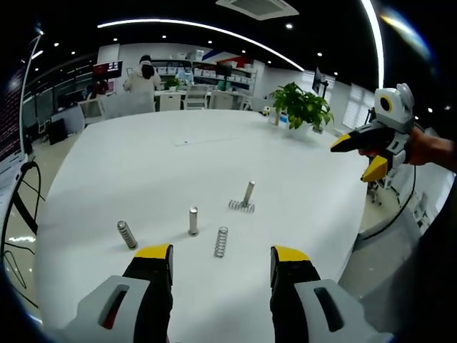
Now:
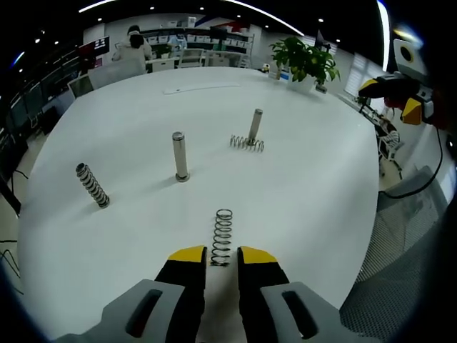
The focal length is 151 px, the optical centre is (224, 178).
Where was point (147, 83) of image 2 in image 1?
[157, 126]
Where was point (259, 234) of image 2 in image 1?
[246, 274]
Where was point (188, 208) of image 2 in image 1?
[198, 256]
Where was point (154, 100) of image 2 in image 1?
[165, 151]
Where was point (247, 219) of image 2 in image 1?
[238, 265]
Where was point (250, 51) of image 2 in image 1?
[253, 88]
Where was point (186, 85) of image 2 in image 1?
[193, 135]
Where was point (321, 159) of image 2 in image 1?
[304, 214]
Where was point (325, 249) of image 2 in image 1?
hidden
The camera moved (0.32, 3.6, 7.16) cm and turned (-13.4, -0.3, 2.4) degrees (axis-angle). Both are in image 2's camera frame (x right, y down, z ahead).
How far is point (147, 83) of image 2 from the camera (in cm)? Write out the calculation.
In image 1: (157, 126)
Lens distortion: too large to triangulate
Estimated depth ~ 49.7 cm
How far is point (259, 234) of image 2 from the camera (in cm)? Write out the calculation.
In image 1: (246, 274)
Lens distortion: too large to triangulate
Estimated depth ~ 13.6 cm
